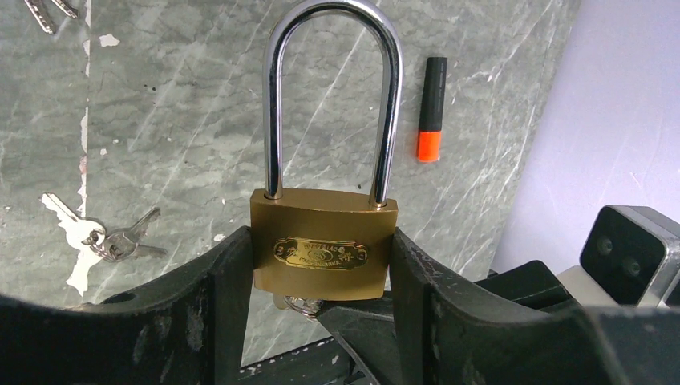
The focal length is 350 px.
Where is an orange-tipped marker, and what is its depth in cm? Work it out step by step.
Position in the image: (435, 70)
Edge pixels: (427, 162), (436, 57)
Size in pixels = sqrt((436 - 427)**2 + (162 - 57)**2) = 105 px
True size ~ 10.6 cm
Distance from the camera = focal length * true size / size in pixels = 350 * 10.6 / 105 = 35.3 cm
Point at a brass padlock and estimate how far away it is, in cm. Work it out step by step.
Position in the image: (321, 230)
Edge pixels: (265, 147), (392, 152)
Size in pixels = sqrt((392 - 265)**2 + (152 - 147)**2) = 127 px
True size ~ 4.6 cm
Distance from the camera = focal length * true size / size in pixels = 350 * 4.6 / 127 = 12.7 cm
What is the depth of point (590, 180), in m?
0.56
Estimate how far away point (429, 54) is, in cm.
34.2
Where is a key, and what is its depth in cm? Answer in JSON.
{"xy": [121, 246], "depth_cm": 21.6}
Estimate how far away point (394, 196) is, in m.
0.38
